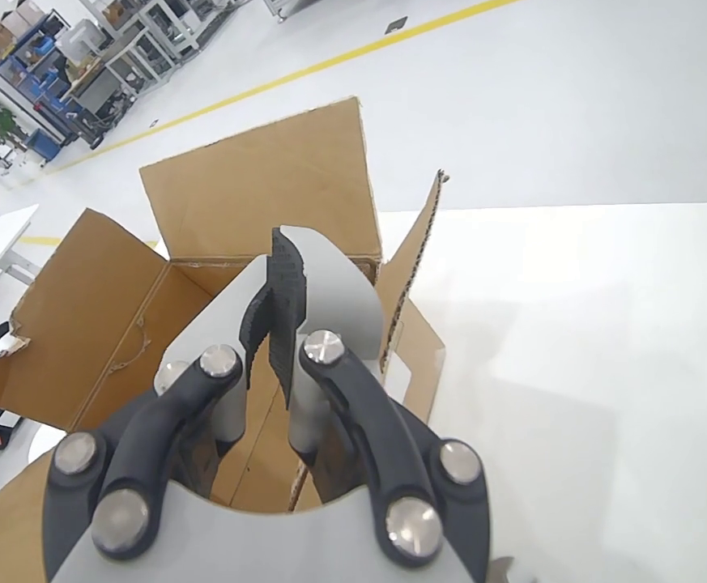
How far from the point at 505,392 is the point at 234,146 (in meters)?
0.33

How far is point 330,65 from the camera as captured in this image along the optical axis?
2293 millimetres

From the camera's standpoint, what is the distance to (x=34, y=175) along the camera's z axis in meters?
4.33

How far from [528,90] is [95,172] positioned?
3.80 m

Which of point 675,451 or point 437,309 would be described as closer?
point 675,451

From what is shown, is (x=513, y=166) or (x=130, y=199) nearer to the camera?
(x=513, y=166)

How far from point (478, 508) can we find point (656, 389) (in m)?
0.33

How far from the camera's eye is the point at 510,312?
406 mm

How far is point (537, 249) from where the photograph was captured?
0.42m

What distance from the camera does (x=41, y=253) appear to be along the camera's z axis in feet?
9.56

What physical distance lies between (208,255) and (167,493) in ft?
1.27

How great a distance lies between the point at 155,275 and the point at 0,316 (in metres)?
3.20

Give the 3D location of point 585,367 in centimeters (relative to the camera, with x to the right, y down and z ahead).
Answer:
(18.9, 6.1, 35.5)

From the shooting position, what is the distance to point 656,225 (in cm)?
38.2

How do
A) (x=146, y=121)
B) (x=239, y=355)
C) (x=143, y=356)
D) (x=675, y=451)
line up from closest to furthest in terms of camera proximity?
(x=239, y=355)
(x=675, y=451)
(x=143, y=356)
(x=146, y=121)

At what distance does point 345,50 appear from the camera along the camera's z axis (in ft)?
7.55

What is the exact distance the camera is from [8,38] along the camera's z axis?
3.38 m

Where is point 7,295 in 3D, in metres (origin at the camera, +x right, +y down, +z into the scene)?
(-2.810, 0.062, 2.650)

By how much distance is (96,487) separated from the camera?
60 millimetres

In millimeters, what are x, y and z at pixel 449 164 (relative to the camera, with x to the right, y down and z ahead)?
(339, -465, 1447)

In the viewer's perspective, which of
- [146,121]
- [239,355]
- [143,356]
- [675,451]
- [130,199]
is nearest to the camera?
[239,355]

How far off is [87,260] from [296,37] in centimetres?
313.6

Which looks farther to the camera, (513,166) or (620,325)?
(513,166)
